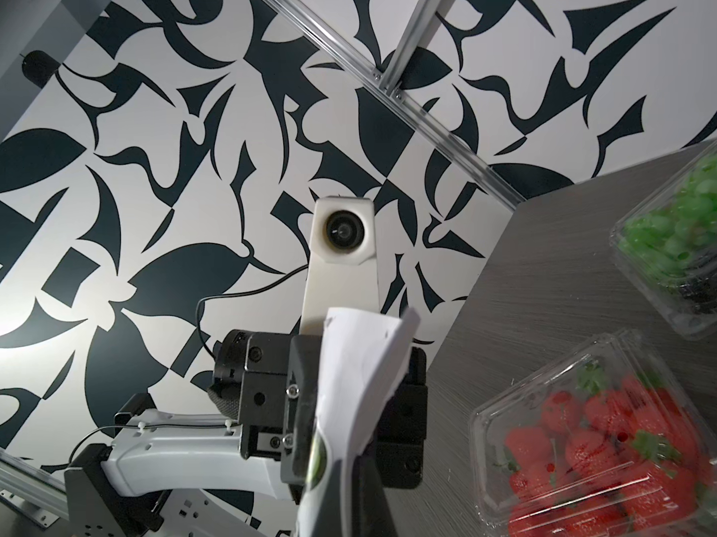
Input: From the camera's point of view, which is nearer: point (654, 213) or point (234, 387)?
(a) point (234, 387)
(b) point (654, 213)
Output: a
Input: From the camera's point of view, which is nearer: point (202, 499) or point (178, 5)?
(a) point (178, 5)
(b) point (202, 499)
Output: b
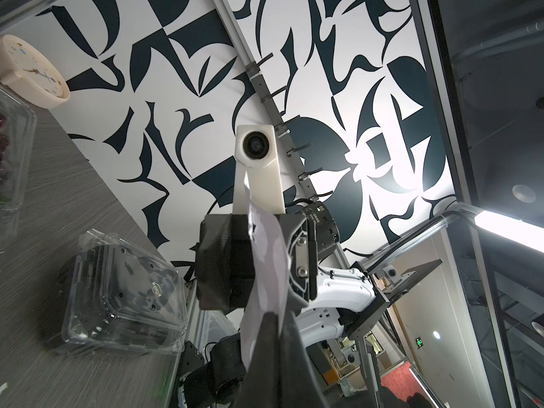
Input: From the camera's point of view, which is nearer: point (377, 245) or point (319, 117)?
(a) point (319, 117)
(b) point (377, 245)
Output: a
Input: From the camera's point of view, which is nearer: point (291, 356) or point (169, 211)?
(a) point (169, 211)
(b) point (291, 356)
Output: b
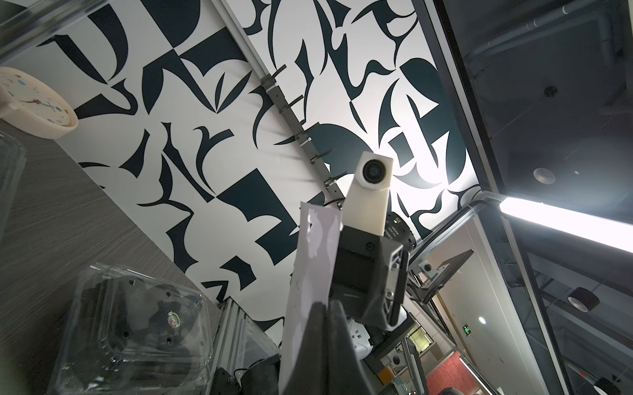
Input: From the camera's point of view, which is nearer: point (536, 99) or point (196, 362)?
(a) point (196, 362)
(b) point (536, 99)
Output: a
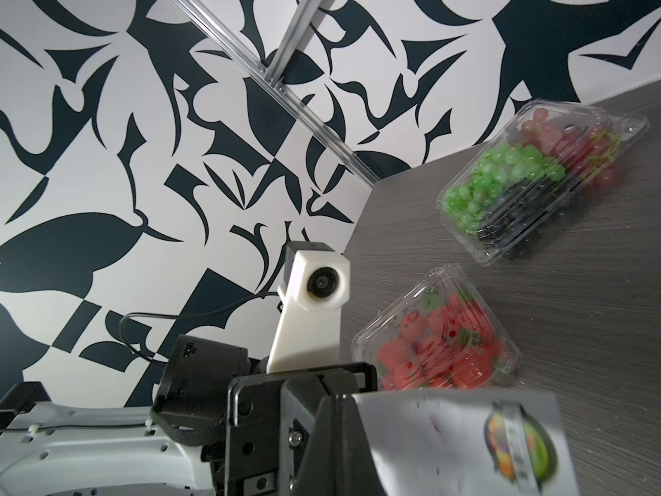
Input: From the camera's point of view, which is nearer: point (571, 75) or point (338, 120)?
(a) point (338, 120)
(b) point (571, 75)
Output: b
